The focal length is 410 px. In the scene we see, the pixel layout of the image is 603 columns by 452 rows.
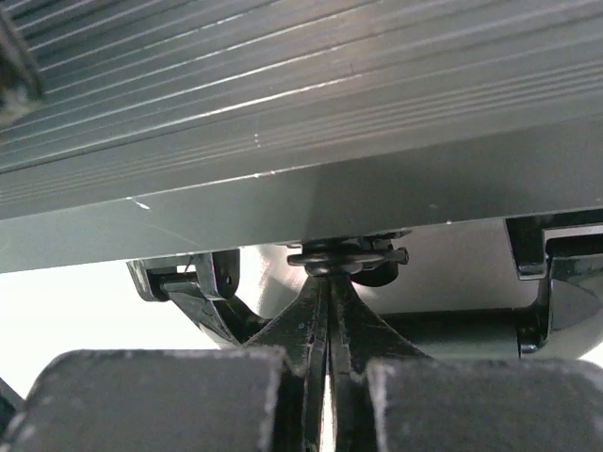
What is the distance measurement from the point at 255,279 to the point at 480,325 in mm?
95

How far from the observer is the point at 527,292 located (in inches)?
5.38

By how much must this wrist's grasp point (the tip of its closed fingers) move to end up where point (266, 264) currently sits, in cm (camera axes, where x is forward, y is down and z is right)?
(3.0, 0.0, -2.5)

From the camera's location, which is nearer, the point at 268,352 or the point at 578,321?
the point at 268,352

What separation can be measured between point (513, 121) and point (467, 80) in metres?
0.011

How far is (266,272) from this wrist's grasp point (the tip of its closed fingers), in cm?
3.9

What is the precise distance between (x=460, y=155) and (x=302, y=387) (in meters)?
0.050

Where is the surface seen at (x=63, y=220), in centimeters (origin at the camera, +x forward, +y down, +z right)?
(9.0, -0.1, -5.1)

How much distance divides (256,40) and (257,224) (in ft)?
0.117

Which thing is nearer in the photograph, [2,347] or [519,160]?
[519,160]

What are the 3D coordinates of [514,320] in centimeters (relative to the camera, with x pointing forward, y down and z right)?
(12.0, 2.9, 6.6)

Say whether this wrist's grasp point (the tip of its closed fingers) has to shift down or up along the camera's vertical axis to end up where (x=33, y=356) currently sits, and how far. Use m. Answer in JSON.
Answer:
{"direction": "down", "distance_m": 0.058}

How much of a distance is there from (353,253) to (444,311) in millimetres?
47

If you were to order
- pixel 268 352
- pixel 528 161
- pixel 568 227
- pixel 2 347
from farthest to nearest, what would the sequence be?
pixel 2 347 > pixel 568 227 > pixel 528 161 > pixel 268 352

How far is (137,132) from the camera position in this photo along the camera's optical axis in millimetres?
85

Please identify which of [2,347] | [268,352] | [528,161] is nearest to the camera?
[268,352]

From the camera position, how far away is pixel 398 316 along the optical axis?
5.64 inches

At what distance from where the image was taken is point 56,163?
0.091m

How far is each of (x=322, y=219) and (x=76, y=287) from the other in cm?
19.3

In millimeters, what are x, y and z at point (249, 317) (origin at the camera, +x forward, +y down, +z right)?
(161, 36, -20)

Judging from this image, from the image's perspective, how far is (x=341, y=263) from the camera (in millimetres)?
116

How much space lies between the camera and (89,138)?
8.8 cm

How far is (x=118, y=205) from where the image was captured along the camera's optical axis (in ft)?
0.278

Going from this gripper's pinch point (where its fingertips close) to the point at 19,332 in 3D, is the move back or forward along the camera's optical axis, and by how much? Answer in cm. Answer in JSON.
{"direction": "forward", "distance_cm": 9.6}

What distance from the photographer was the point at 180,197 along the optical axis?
80 millimetres

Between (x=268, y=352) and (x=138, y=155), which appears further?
(x=138, y=155)

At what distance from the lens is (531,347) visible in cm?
11.4
